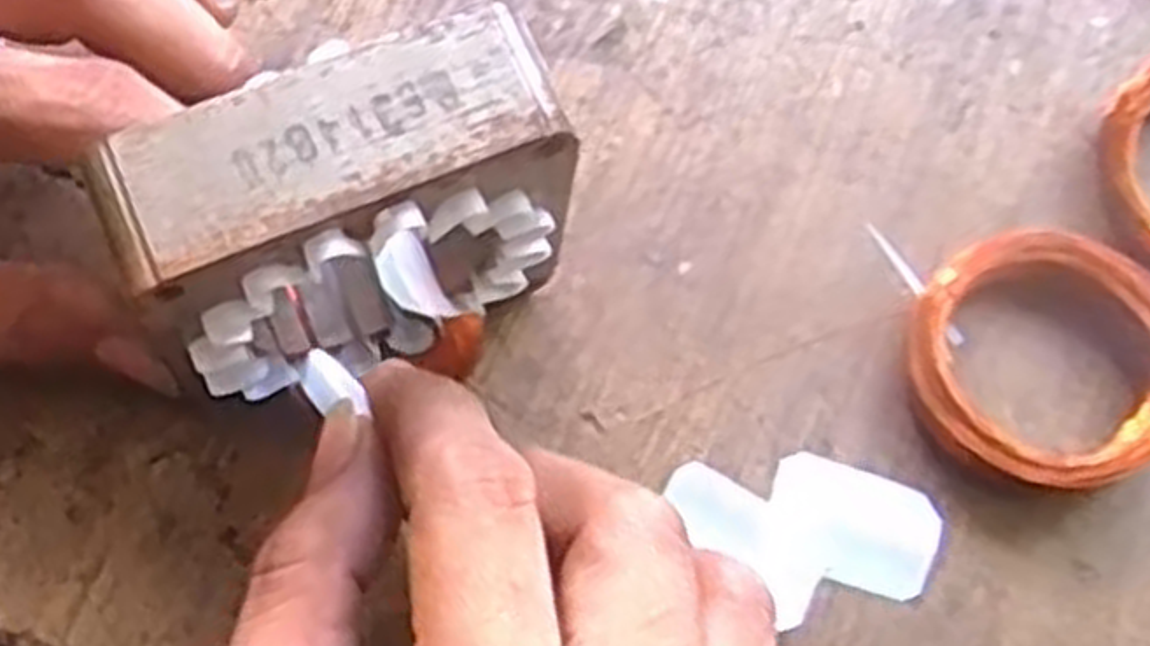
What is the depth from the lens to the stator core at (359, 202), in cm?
23.1
